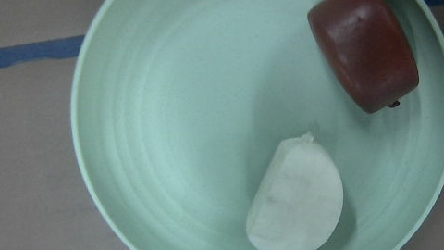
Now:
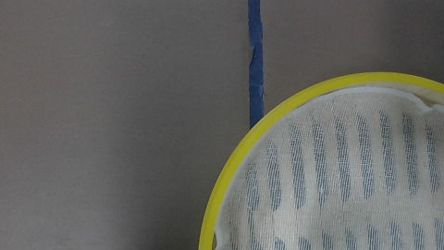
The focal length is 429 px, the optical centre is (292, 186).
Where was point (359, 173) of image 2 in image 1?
out of view
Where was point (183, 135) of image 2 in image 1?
out of view
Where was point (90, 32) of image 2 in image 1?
out of view
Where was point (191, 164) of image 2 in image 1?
out of view
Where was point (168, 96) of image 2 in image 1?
out of view
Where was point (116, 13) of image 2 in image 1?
out of view
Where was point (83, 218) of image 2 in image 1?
out of view
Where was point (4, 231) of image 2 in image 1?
out of view
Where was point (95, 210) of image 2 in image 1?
out of view
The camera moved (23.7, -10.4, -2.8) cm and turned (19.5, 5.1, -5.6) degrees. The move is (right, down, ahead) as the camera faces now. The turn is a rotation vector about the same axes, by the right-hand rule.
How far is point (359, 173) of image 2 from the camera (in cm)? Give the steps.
Match in image 1: out of view, so can't triangulate
Estimated depth ≈ 29.7 cm
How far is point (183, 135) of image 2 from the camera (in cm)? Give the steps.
Match in image 1: out of view, so can't triangulate
Estimated depth ≈ 29.8 cm
